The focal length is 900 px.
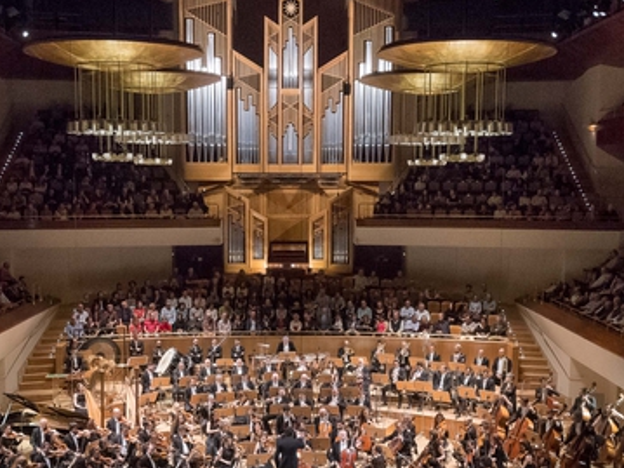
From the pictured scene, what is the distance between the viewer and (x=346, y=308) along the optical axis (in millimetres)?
16383

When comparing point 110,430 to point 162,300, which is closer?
point 110,430

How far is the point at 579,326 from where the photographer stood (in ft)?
44.8

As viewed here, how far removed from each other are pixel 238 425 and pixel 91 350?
305 cm

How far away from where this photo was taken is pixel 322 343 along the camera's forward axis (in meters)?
15.7

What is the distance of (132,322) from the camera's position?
51.1 feet

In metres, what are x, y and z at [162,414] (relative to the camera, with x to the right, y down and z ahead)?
(-2.20, 2.66, 13.00)

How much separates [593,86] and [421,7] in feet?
12.9

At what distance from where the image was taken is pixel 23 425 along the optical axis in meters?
11.7

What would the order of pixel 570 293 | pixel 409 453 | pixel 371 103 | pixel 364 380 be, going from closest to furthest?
pixel 409 453, pixel 364 380, pixel 570 293, pixel 371 103

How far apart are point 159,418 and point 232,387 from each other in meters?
1.33

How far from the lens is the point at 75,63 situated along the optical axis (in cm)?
1028

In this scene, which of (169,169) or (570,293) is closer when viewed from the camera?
(570,293)

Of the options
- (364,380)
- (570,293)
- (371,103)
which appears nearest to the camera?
(364,380)

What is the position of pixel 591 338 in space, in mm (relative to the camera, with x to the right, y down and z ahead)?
(3895, 1466, 12592)

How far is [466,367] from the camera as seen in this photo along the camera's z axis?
15.0m

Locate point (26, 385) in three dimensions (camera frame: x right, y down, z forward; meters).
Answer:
(-4.77, 2.53, 14.70)

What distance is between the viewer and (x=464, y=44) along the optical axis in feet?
31.4

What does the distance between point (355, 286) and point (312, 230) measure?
1729 mm

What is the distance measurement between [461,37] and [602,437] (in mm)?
5453

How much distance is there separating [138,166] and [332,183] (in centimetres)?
420

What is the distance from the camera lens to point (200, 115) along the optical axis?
18.9m
